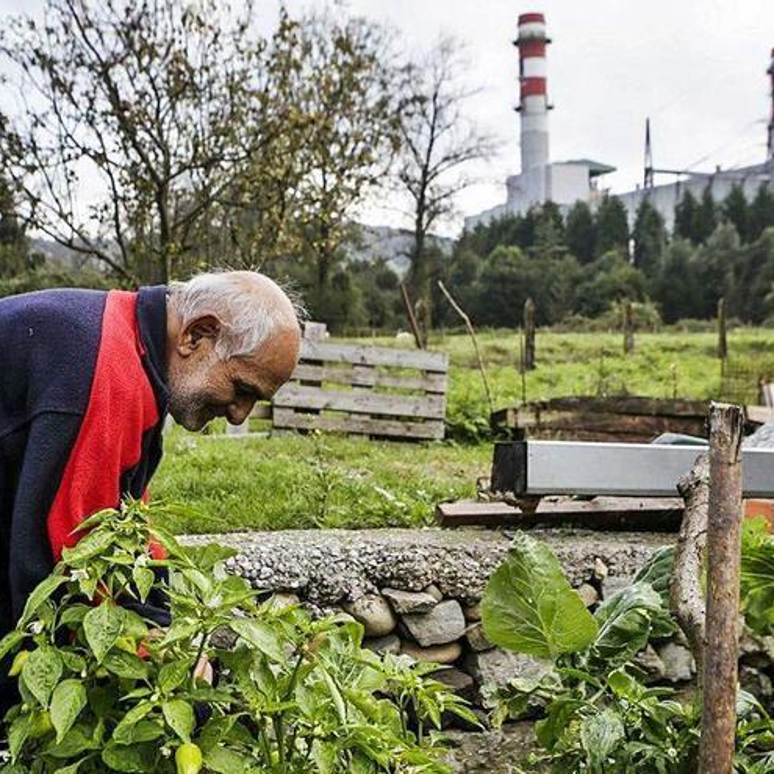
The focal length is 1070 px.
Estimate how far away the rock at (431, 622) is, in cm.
358.4
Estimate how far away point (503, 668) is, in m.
3.619
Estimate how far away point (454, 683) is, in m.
3.625
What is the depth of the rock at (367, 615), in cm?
352.7
